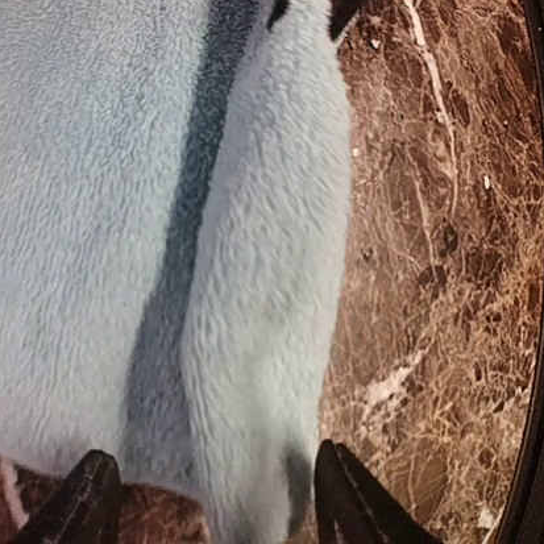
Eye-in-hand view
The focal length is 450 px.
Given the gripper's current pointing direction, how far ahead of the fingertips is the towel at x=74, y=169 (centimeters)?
The approach depth from the fingertips to the towel at x=74, y=169 is about 5.5 centimeters.
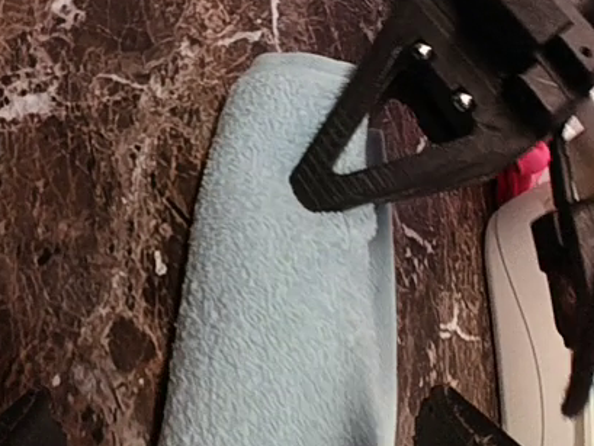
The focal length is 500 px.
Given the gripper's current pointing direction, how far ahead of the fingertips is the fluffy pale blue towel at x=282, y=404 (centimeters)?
The approach depth from the fingertips to the fluffy pale blue towel at x=282, y=404 is about 2.5 centimeters.
